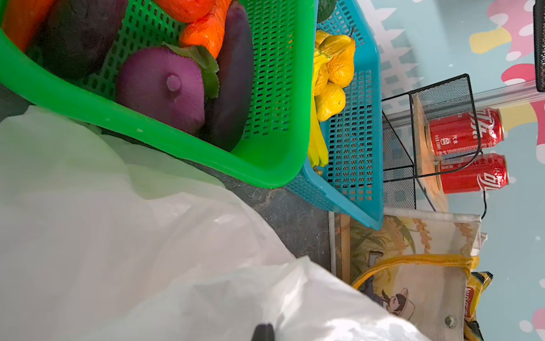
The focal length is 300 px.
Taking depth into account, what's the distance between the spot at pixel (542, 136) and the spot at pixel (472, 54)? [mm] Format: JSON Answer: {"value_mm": 264}
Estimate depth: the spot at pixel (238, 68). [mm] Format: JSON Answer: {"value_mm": 316}
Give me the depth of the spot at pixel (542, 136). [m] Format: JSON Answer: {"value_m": 0.711}
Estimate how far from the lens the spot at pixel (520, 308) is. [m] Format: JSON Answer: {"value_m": 0.656}
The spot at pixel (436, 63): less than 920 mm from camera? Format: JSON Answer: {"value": true}
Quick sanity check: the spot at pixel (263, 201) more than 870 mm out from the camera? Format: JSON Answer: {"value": false}
